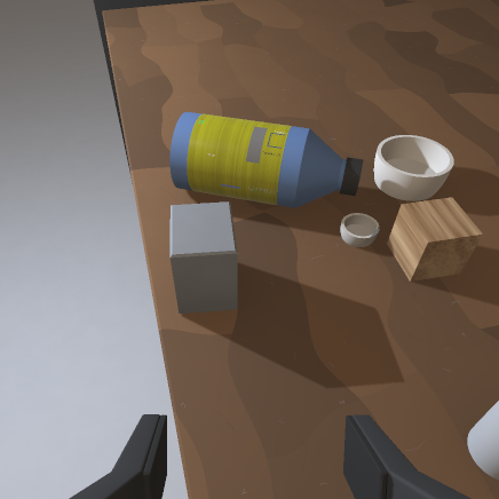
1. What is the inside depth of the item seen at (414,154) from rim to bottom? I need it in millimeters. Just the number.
22
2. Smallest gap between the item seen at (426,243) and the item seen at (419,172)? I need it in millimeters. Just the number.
42
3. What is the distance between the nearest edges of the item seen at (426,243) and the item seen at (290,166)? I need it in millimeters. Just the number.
39
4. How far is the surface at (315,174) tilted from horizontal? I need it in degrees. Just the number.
66
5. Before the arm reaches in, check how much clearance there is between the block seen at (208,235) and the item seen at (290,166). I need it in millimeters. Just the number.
55
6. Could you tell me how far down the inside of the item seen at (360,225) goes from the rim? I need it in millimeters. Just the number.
9
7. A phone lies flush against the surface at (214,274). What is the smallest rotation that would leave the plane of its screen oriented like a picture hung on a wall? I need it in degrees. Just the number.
0
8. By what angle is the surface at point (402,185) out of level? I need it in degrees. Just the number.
83
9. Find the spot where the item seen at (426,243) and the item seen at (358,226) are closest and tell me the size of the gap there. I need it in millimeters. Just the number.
9
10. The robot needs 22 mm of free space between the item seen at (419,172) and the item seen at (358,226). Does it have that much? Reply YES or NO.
YES
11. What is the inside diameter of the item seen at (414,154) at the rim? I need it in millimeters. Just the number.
59
